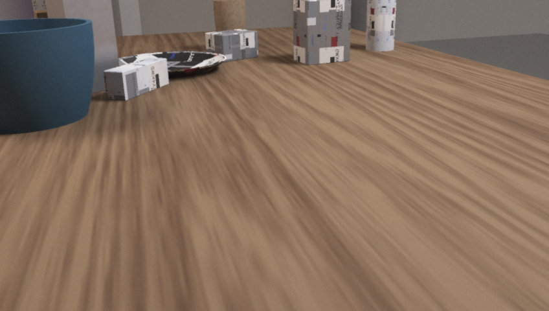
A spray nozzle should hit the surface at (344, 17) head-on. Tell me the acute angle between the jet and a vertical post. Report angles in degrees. 90
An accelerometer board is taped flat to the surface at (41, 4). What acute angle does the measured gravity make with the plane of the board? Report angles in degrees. 0
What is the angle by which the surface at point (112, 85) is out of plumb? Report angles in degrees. 0
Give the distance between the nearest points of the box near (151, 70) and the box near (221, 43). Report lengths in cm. 14.7
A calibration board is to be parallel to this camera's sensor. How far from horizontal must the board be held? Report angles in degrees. 70
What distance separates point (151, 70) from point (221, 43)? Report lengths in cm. 18.2
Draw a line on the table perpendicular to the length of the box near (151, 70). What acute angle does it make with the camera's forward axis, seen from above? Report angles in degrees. 69
